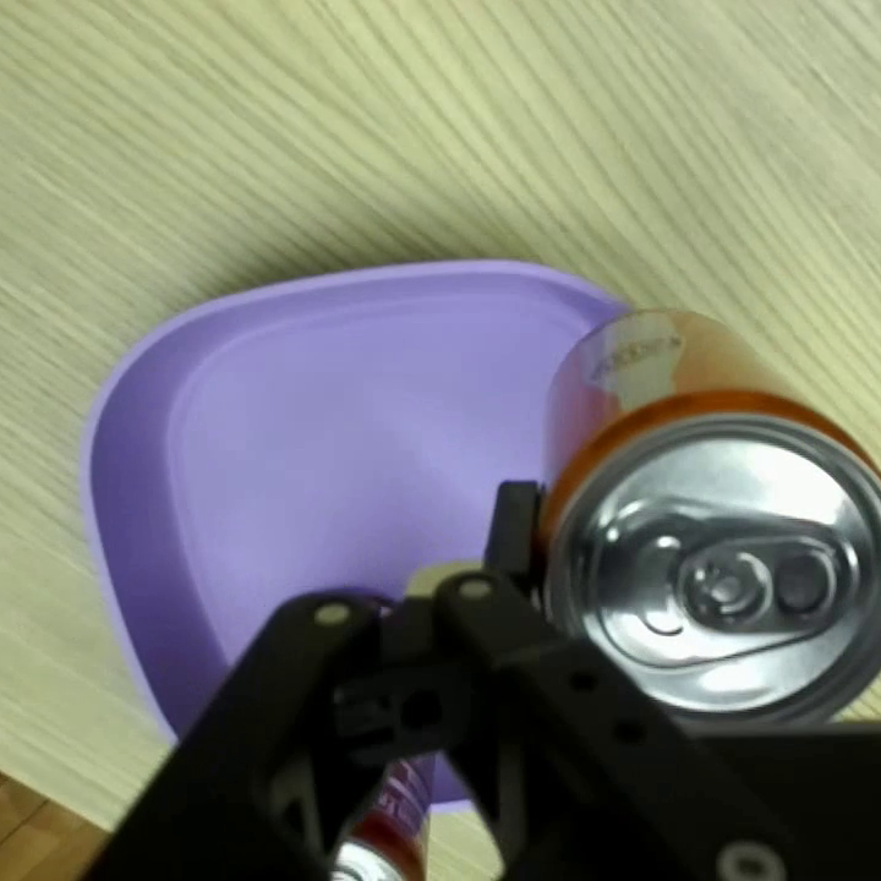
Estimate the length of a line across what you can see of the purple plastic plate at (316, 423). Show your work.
Actual size ≈ 16.7 cm
Edges: (98, 573), (584, 282)
Apparent size = √((584 - 98)² + (573 - 282)²) = 566 px
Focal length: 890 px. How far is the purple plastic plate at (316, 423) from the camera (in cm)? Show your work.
Distance = focal length · actual size / apparent size = 890 · 16.7 / 566 = 26.3 cm
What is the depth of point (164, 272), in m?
0.267
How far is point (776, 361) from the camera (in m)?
0.286
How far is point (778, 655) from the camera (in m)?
0.140
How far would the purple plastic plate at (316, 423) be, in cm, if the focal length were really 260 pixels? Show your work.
Distance = focal length · actual size / apparent size = 260 · 16.7 / 566 = 7.7 cm
